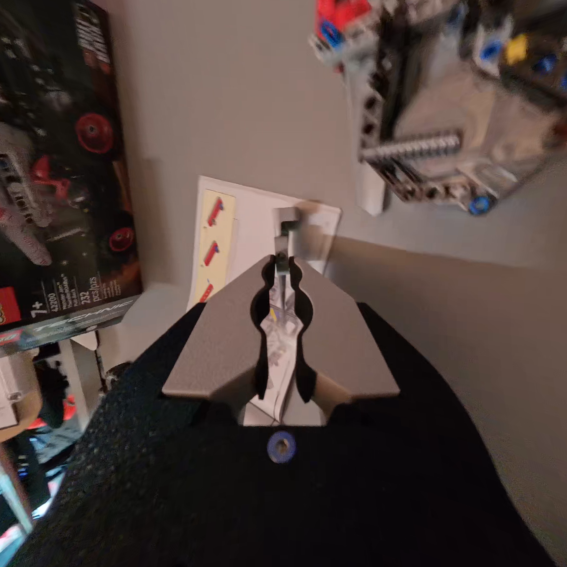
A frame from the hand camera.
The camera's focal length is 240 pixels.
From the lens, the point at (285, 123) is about 0.156 m away.
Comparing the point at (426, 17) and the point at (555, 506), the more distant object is the point at (555, 506).
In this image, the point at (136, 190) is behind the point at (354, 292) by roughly 0.088 m.
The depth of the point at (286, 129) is 0.157 m.
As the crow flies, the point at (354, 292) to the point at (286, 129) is 0.117 m.
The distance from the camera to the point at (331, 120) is 0.143 m.
